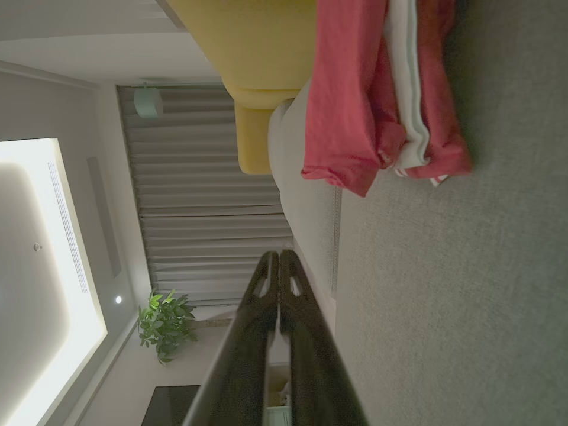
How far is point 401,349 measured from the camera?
0.212 meters

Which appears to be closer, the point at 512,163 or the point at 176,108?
the point at 512,163

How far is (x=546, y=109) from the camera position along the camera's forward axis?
0.114 m

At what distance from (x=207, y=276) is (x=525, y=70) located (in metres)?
4.228

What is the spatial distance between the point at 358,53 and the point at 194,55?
2.276 metres

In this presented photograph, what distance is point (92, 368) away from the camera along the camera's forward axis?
293.7cm

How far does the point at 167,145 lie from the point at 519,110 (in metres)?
3.834

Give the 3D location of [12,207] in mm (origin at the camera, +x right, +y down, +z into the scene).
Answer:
(-2096, -48, 2151)

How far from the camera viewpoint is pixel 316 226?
2.234 feet

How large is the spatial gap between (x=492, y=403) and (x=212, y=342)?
146.85 inches

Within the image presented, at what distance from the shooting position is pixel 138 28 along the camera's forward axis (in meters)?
1.572

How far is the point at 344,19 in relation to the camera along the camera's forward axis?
0.182 m

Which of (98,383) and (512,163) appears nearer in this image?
(512,163)

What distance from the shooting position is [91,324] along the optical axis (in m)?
2.989

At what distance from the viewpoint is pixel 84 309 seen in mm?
2919

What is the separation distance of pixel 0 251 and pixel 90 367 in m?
1.659

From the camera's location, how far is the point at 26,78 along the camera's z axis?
237.2cm

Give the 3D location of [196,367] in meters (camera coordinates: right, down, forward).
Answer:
(-0.973, 1.712, 3.065)

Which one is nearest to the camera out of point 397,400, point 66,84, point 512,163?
point 512,163

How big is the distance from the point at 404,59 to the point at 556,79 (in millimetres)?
63

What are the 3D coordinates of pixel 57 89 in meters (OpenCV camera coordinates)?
(-2.158, -1.182, 2.750)

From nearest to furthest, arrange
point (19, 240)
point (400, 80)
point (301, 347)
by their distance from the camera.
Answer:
point (301, 347) → point (400, 80) → point (19, 240)

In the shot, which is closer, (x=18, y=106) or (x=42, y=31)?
(x=42, y=31)
